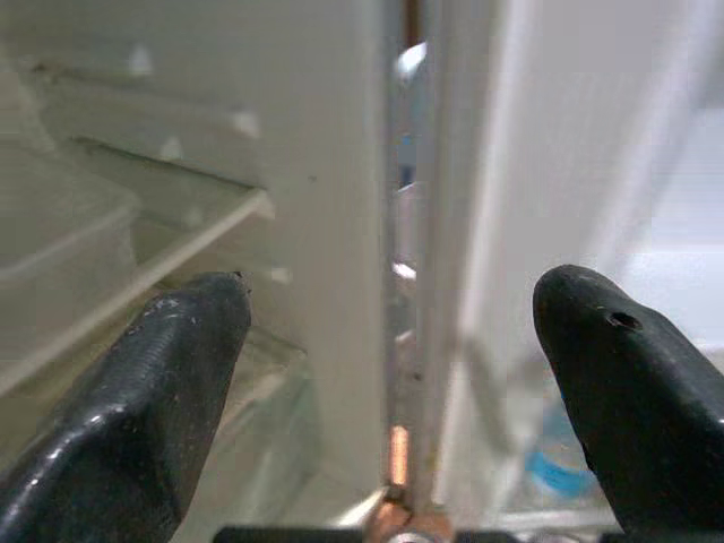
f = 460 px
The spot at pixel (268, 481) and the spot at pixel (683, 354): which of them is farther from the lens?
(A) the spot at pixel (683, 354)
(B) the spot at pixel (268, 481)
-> B
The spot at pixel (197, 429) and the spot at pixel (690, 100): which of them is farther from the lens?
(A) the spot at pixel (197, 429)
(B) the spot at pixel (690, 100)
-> B
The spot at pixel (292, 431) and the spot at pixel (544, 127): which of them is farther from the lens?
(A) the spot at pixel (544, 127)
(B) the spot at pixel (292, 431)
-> B
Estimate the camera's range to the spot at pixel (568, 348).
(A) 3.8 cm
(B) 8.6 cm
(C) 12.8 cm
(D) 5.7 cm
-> B
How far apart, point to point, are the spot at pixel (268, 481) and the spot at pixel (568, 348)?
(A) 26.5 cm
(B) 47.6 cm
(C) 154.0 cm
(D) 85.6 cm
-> B
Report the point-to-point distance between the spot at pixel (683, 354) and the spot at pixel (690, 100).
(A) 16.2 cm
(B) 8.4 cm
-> A
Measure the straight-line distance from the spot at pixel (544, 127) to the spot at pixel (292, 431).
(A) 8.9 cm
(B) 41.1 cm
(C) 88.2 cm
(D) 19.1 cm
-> B
